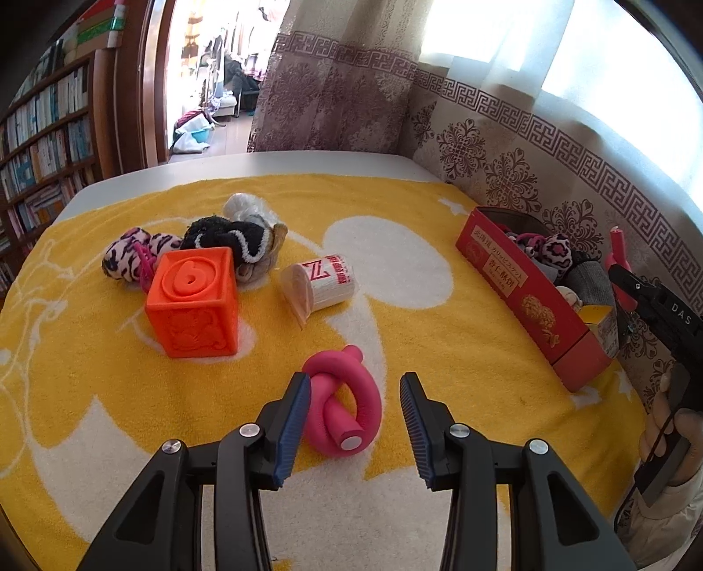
<question>whats closer to the camera the spot at (189, 242) or the spot at (414, 307)</question>
<answer>spot at (189, 242)</answer>
<question>Give me the range from the camera to the spot at (399, 444). In centimetres, please. Round it. Number only.</question>
<answer>15</answer>
<question>Is the spot at (190, 365) nearer to the camera than the spot at (440, 345), or the other way round?</question>
<answer>spot at (190, 365)</answer>
<question>Let me know the depth of the spot at (372, 199). In centimetres, please. Round it. Number only.</question>
<answer>37</answer>
<question>The spot at (370, 177) — depth (centimetres)? Round it. Number only.</question>
<answer>43</answer>
<question>I want to know how far the spot at (399, 444) is from the spot at (440, 345). In centimetres, please. Round it. Number only.</question>
<answer>9</answer>
